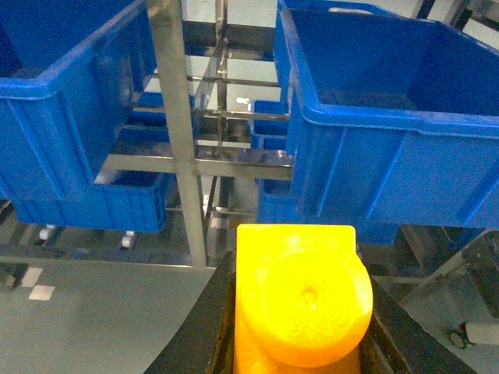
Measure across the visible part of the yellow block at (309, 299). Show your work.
Physical size: about 3.1 cm
Opposite edges: (236, 298), (373, 300)
Size in pixels = sqrt((373 - 236)^2 + (300 - 298)^2) = 137 px
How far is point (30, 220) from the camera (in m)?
0.903
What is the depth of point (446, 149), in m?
0.354
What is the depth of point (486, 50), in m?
0.537
